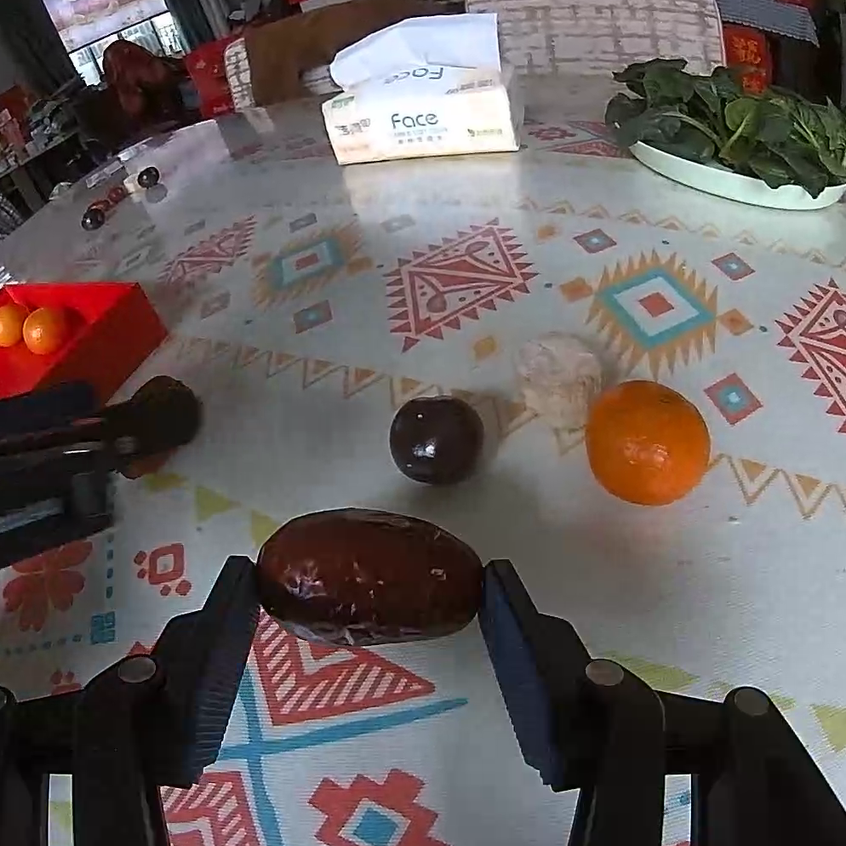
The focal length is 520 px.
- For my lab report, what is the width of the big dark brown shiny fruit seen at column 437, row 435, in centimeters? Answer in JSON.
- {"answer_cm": 2.8}
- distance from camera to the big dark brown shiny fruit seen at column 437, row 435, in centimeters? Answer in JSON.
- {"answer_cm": 14.8}
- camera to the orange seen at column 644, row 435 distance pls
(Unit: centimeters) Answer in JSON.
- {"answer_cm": 12.0}
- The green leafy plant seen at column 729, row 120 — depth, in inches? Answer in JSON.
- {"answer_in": 8.1}
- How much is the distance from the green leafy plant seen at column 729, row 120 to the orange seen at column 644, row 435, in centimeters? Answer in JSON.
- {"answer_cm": 24.6}
